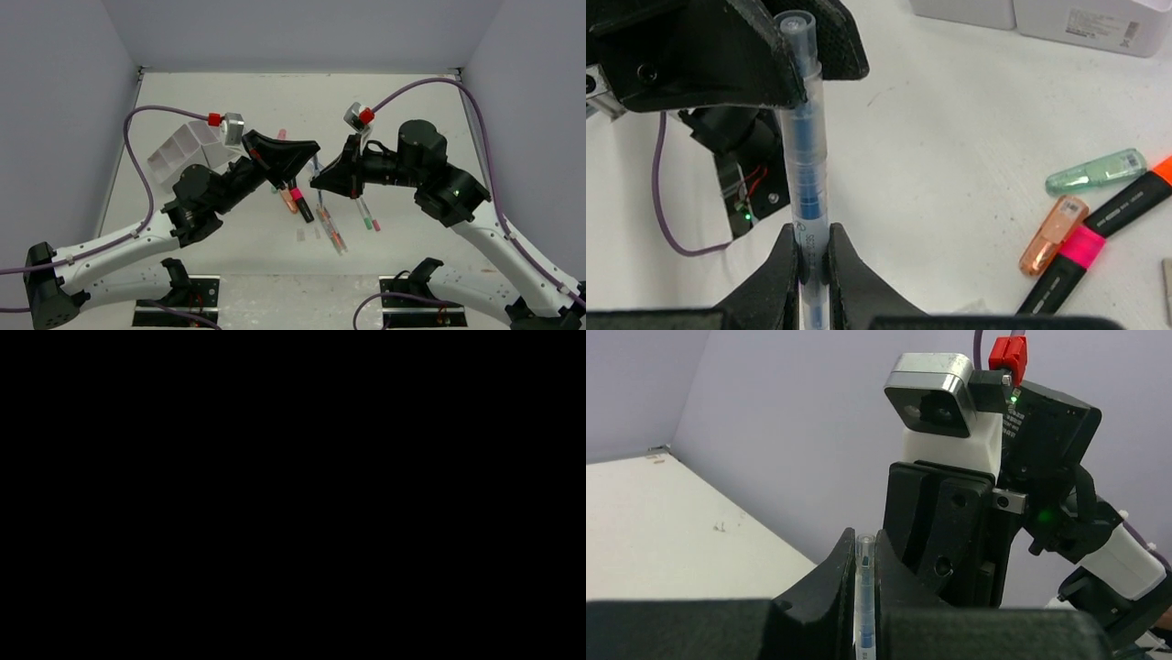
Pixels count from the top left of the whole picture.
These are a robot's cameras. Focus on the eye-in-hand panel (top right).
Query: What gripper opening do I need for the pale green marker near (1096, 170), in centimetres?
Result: 2.6 centimeters
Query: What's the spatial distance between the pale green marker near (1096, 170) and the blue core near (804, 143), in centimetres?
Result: 41.0 centimeters
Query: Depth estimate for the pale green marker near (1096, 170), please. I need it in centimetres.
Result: 41.4 centimeters
